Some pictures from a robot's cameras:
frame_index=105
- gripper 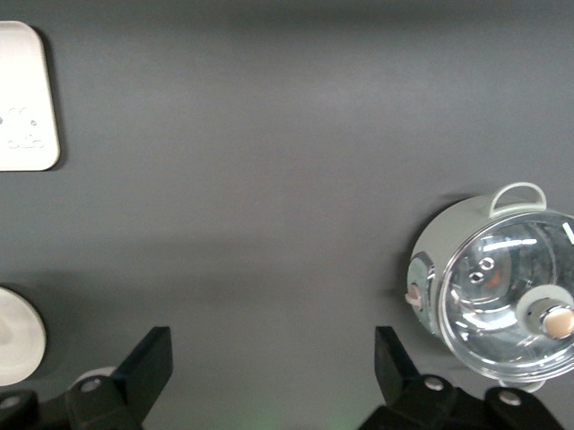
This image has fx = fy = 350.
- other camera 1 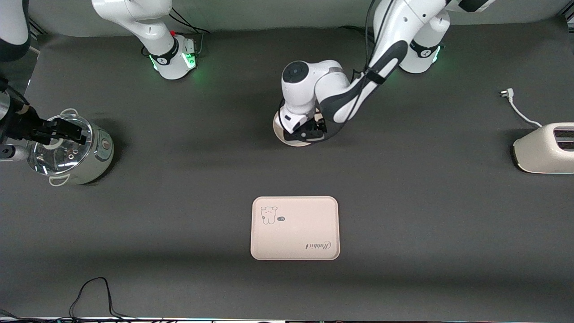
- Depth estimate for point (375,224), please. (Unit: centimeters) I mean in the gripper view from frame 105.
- approximately 57.7cm
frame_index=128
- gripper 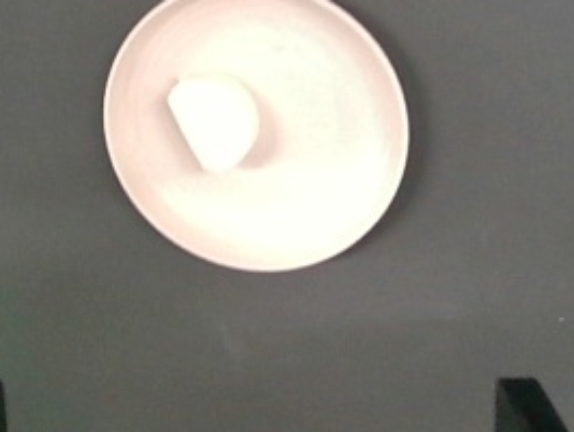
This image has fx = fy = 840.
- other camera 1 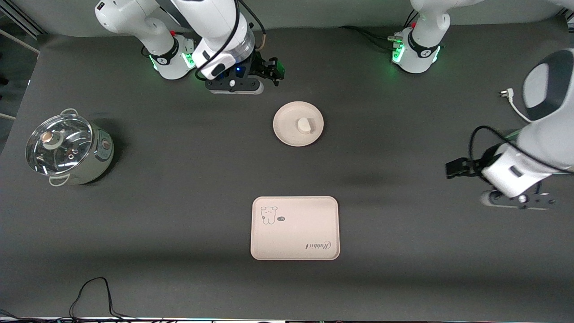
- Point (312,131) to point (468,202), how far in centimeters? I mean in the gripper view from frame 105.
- approximately 26.2cm
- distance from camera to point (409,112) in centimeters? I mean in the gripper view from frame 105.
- approximately 53.7cm
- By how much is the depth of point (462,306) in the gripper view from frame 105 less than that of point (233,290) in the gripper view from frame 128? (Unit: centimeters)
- 11.8cm
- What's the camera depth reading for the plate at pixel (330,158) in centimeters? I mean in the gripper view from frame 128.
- approximately 54.2cm
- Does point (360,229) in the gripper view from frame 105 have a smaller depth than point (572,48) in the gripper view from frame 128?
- no
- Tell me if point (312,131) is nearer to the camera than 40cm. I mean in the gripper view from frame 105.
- no
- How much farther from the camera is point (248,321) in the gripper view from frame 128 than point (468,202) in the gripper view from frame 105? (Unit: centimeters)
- 9.7cm
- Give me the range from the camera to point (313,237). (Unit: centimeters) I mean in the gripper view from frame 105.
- approximately 58.4cm
